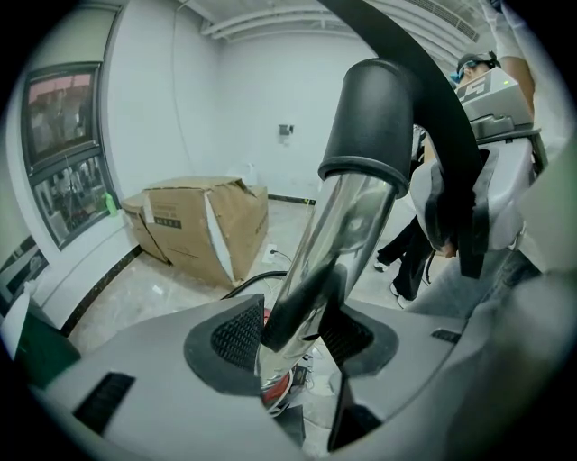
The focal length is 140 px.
does the camera sit more than 40 mm from the chrome wand yes
At which pixel can you see the black cuff, and how far away, in mm? (374,113), 62 mm
Could you tell me how far apart the spot at (195,225) and the spot at (304,303) really are? It comes to 613 mm.
